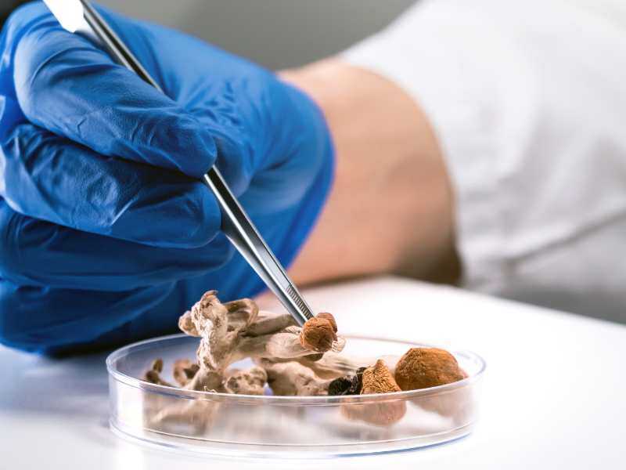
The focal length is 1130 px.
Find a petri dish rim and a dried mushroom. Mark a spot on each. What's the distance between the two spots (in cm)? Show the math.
Petri dish rim: at (287, 399), depth ≈ 26.0 cm
Dried mushroom: at (427, 369), depth ≈ 28.5 cm
Gap across the image ≈ 3.5 cm
Depth gap = 28.5 - 26.0 = 2.5 cm
Total distance = √(gap across the image² + depth gap²) = √(3.5² + 2.5²) = 4.3 cm
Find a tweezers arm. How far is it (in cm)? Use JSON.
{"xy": [255, 248], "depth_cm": 29.9}
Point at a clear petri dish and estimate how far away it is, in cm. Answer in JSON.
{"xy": [285, 413], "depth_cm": 26.2}
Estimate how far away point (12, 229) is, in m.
0.334
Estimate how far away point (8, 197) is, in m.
0.338
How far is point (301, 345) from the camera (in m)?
0.275
